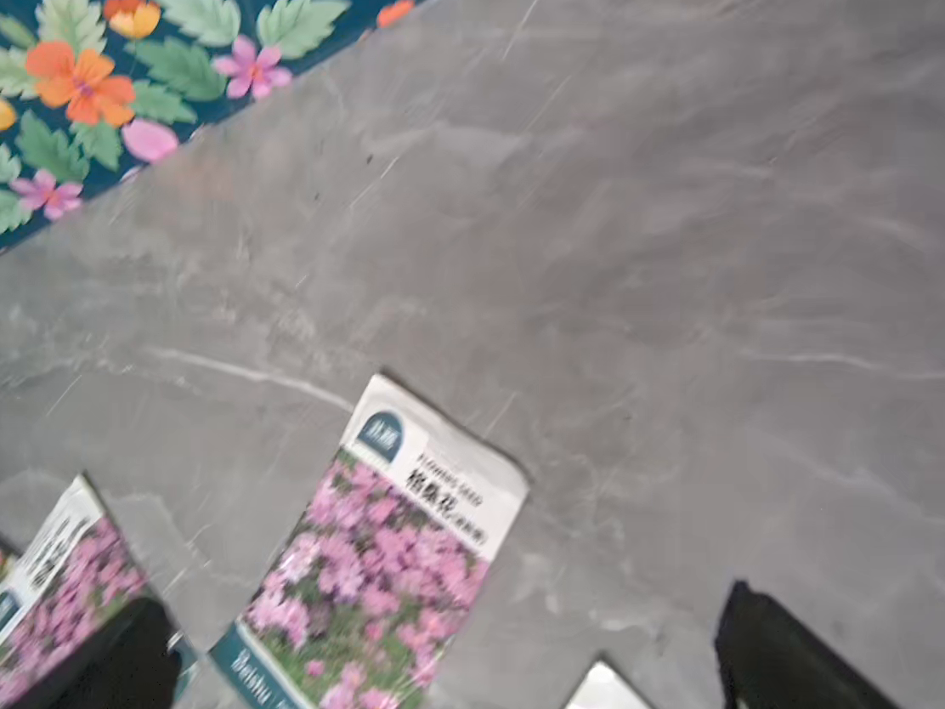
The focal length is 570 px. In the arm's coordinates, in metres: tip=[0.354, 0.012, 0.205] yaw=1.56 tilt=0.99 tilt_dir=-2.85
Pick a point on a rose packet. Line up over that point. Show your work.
Rose packet: pixel (336, 641)
Where the gripper would land: (619, 620)
Gap right in the image ≈ -0.144 m
Gap up in the image ≈ -0.012 m
Image right, in the arm's axes = (cos(yaw), sin(yaw)) = (cos(1.56), sin(1.56)) = (0.011, 1.000)
Image up, in the arm's axes = (-sin(yaw), cos(yaw)) = (-1.000, 0.011)
Move = gap right · image right + gap up · image up = -0.144 · (0.011, 1.000) + (-0.012) · (-1.000, 0.011) = (0.010, -0.144) m
Goal = tip + move = (0.354, 0.012) + (0.010, -0.144) = (0.364, -0.132) m
Distance to move = √(0.010² + (-0.144)²) = 0.144 m
Lined up already (within 0.02 m)? 0.144 ≥ 0.02, so no
